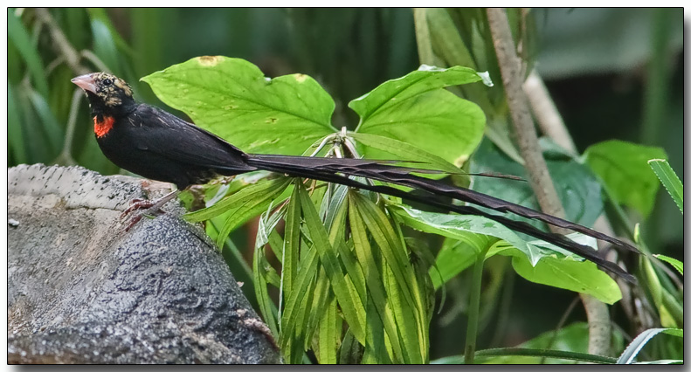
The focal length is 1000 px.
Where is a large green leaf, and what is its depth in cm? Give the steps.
Pixel: (512, 245)
Edge pixels: (390, 209), (617, 285)
Size in pixels = sqrt((617 - 390)^2 + (285 - 209)^2) = 239 px
Real size ≈ 14.0 cm
Distance = focal length * real size / size in pixels = 1000 * 14.0 / 239 = 58.6 cm
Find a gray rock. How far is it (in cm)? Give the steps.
Pixel: (117, 279)
Edge pixels: (7, 227), (279, 358)
Size in pixels = sqrt((279 - 7)^2 + (358 - 227)^2) = 302 px
Real size ≈ 16.2 cm
Distance = focal length * real size / size in pixels = 1000 * 16.2 / 302 = 53.6 cm
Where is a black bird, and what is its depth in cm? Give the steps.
Pixel: (216, 155)
Edge pixels: (93, 120), (635, 251)
Size in pixels = sqrt((635 - 93)^2 + (251 - 120)^2) = 558 px
Real size ≈ 32.3 cm
Distance = focal length * real size / size in pixels = 1000 * 32.3 / 558 = 57.9 cm
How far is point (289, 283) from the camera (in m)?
0.555
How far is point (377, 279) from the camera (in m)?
0.560
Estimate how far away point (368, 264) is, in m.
0.559
